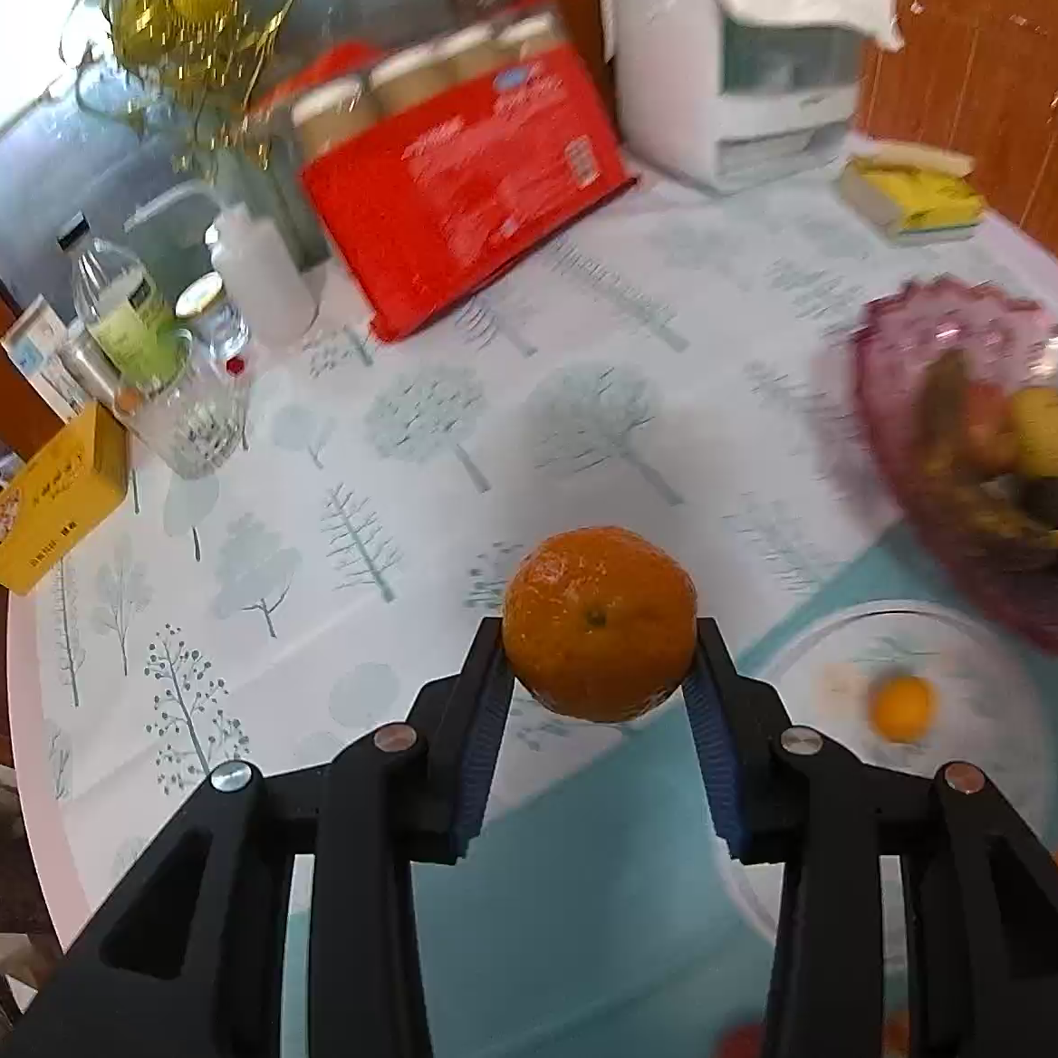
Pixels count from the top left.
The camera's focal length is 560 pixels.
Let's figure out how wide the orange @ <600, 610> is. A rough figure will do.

4 centimeters

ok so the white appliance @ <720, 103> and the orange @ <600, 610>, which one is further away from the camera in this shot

The white appliance

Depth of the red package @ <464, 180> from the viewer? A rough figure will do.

36 centimeters

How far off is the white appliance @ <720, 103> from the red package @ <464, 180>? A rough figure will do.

24 centimeters

